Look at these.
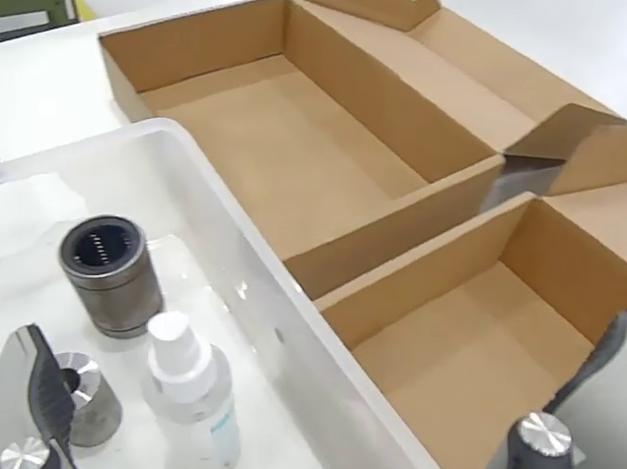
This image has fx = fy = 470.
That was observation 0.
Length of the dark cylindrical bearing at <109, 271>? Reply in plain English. In real life, the dark cylindrical bearing at <109, 271> is about 7.9 centimeters long.
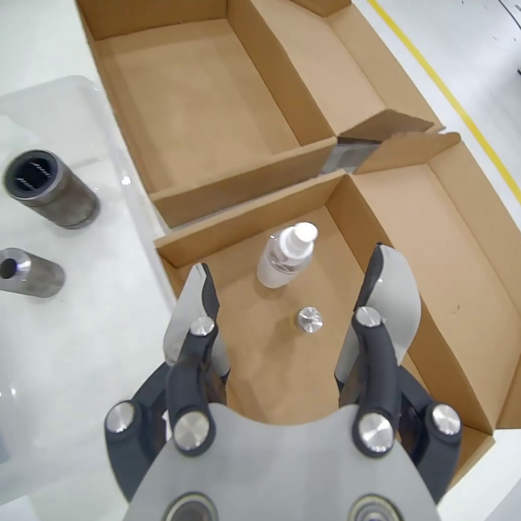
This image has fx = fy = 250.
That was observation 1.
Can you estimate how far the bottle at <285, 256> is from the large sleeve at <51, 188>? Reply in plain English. The actual distance between the large sleeve at <51, 188> and the bottle at <285, 256> is close to 21.0 centimeters.
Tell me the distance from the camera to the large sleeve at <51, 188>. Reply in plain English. Along the camera's viewing axis, the large sleeve at <51, 188> is 19.9 centimeters out.
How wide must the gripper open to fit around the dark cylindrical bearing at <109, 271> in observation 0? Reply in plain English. The breadth of the dark cylindrical bearing at <109, 271> in observation 0 is about 4.8 centimeters.
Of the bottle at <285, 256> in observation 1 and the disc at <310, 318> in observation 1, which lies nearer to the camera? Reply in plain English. Between the bottle at <285, 256> in observation 1 and the disc at <310, 318> in observation 1, the one that comes first in depth is the bottle.
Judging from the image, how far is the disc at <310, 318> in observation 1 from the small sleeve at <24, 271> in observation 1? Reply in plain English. Taking depth into account, the disc at <310, 318> in observation 1 and the small sleeve at <24, 271> in observation 1 are 25.5 centimeters apart.
